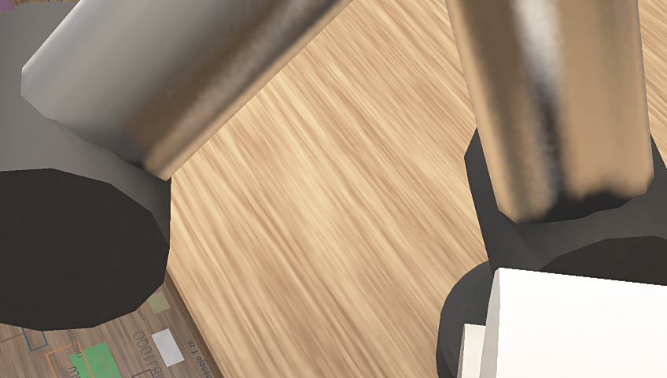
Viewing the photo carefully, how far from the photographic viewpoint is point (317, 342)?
2.082 feet

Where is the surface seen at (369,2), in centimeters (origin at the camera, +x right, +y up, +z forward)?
(3.0, 15.5, 88.0)

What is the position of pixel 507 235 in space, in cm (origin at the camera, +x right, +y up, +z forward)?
(8.2, -2.2, 49.8)

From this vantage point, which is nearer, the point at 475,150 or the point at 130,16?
the point at 130,16

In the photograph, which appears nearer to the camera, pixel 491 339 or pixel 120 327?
pixel 491 339

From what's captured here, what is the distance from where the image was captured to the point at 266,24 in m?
0.378

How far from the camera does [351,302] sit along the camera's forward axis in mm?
656

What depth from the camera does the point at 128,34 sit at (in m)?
0.387

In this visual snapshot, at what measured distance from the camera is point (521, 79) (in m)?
0.417

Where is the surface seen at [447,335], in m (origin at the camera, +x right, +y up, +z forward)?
(0.064, -0.083, 0.595)

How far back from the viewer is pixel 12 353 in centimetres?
159.8

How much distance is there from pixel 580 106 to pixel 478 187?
0.122 m

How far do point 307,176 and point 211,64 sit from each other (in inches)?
13.82

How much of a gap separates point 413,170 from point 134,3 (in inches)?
14.99

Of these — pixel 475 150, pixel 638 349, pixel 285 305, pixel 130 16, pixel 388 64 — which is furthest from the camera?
pixel 388 64

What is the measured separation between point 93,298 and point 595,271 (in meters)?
0.222

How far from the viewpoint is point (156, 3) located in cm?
37.9

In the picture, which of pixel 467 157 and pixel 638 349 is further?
pixel 467 157

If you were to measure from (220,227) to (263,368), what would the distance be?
0.118 metres

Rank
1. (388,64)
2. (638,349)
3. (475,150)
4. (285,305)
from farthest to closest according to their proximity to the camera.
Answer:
(388,64), (285,305), (475,150), (638,349)

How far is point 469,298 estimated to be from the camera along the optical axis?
2.013 feet

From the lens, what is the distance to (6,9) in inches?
87.49
